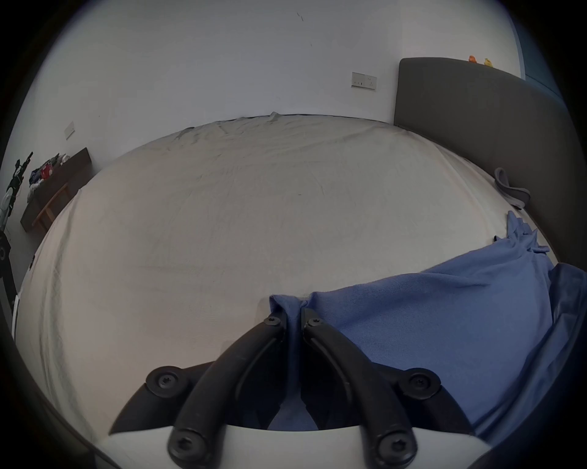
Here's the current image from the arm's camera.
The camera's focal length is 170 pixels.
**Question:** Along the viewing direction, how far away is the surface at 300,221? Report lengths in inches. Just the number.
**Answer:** 7.0

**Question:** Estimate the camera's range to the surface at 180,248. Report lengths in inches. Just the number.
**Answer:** 6.0

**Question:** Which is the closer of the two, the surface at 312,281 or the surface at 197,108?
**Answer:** surface at 312,281

